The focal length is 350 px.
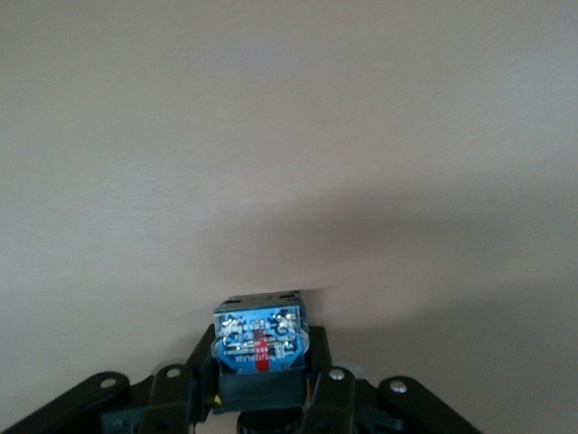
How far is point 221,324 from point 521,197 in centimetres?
13.9

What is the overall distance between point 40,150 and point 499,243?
0.22m

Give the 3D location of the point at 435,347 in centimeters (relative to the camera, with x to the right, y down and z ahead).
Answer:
(6.5, 5.8, 15.6)

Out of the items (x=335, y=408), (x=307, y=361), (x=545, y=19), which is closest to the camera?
(x=335, y=408)

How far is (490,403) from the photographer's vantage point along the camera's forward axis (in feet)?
0.51

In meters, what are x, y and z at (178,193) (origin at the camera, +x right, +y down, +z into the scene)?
(-0.053, -0.012, 0.163)

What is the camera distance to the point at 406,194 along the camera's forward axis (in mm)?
156

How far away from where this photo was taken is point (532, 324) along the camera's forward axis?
0.15m

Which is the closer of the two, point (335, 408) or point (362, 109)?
point (335, 408)

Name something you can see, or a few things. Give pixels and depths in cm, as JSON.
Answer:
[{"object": "blue-bodied button", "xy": [260, 338], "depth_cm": 12.9}]

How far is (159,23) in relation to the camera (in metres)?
0.16

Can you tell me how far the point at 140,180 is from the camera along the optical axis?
0.16 metres

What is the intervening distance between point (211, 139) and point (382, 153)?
0.257ft

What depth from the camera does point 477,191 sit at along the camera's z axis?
154 millimetres

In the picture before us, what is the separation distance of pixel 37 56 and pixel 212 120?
0.09m

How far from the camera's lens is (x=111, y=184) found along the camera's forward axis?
6.50 inches

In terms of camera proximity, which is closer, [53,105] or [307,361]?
[307,361]

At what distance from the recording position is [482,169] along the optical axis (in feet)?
0.51
